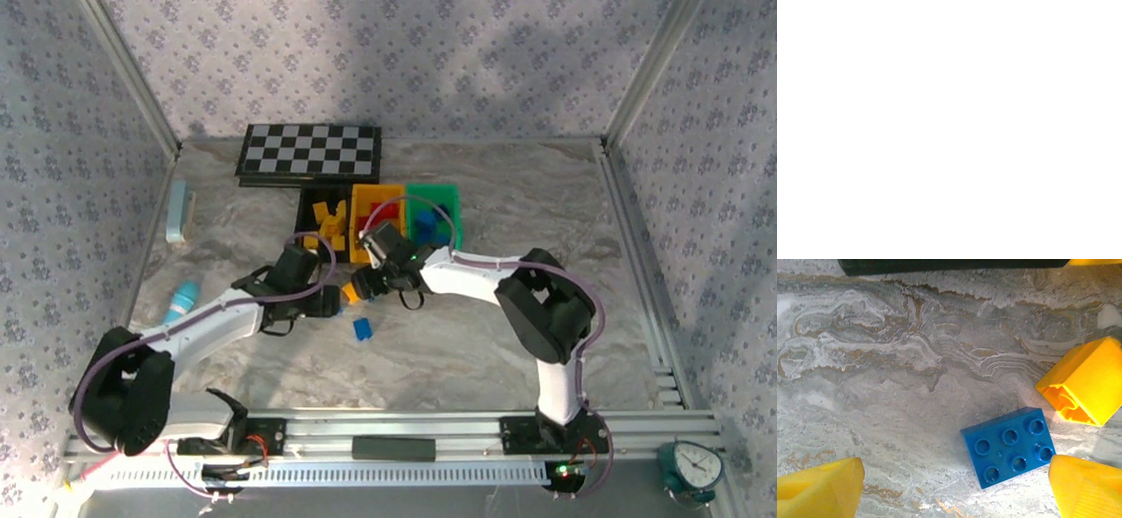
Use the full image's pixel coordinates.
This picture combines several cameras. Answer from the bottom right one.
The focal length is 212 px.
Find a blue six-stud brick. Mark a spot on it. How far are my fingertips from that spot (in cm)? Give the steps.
Where the fingertips would meet: pixel (955, 468), depth ~ 9.3 cm
Blue six-stud brick: pixel (1008, 447), depth ~ 11.8 cm
Forward = object depth - fingertip depth = 11.8 - 9.3 = 2.5 cm
Right of the fingertips ~ 3.0 cm
Down from the fingertips ~ -0.3 cm
Distance = sqrt(forward**2 + right**2 + down**2) = sqrt(2.5**2 + 3.0**2 + (-0.3)**2) = 3.9 cm
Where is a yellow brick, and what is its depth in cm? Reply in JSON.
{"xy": [1087, 383], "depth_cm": 11.1}
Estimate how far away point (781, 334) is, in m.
0.127
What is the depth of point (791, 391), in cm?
12.7
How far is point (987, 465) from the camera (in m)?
0.115
